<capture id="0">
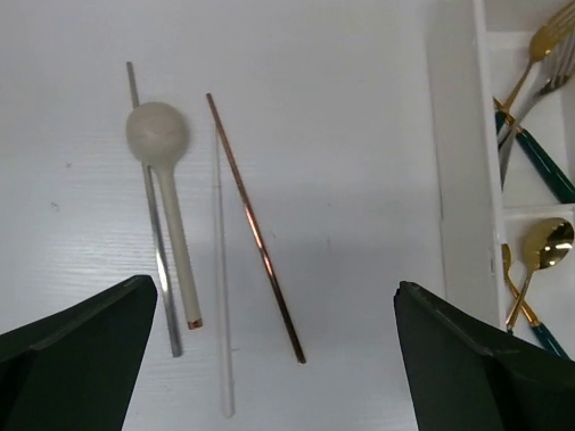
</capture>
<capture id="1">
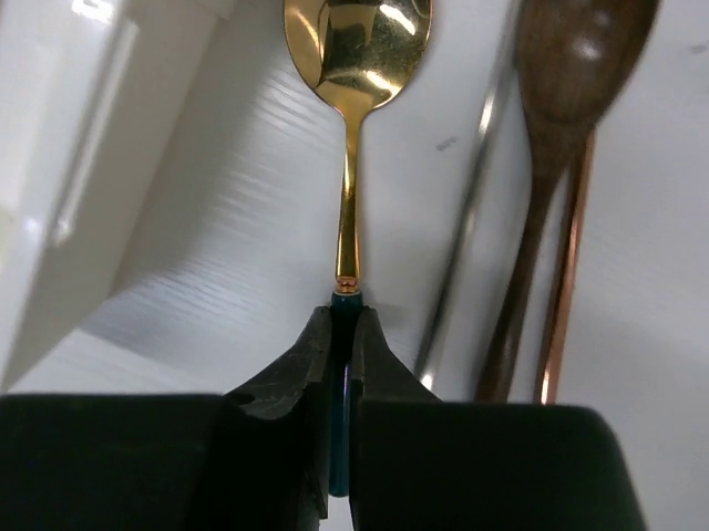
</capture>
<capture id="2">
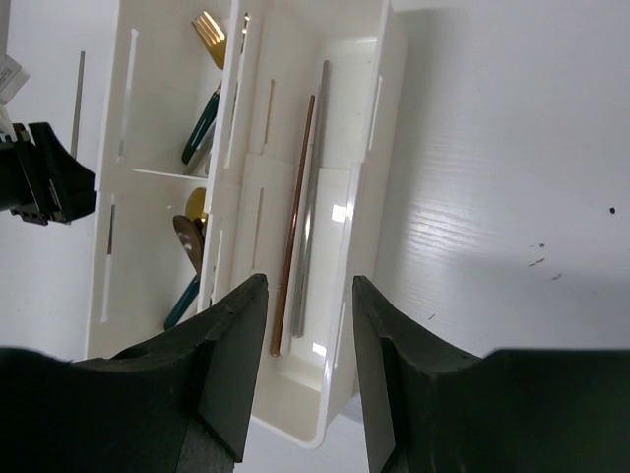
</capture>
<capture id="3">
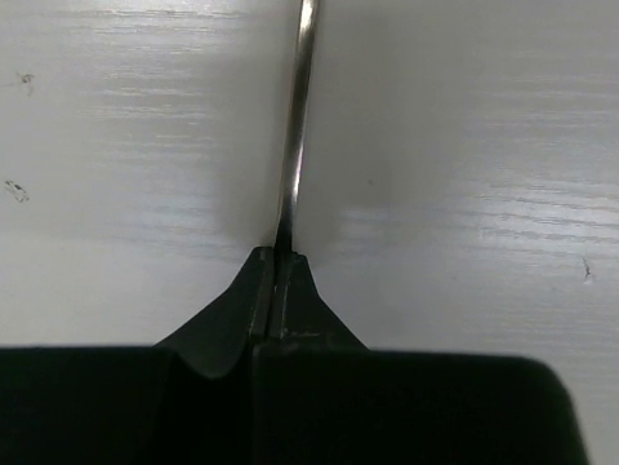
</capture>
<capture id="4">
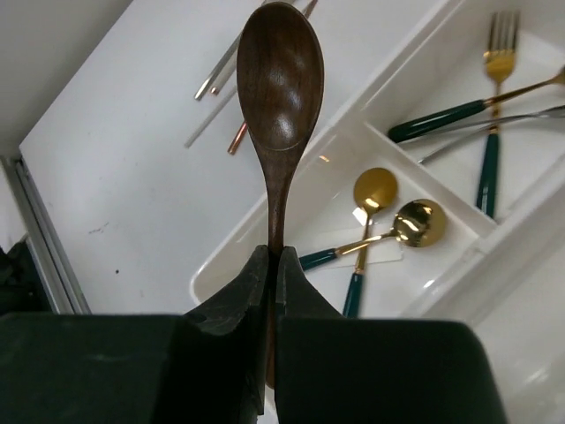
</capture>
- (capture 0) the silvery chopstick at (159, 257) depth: 34.8 centimetres
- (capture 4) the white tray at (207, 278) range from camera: 30.0 centimetres
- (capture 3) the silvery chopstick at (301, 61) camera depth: 12.2 centimetres
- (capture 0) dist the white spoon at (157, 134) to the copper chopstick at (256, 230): 10.4 centimetres
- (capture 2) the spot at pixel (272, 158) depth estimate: 30.6 centimetres
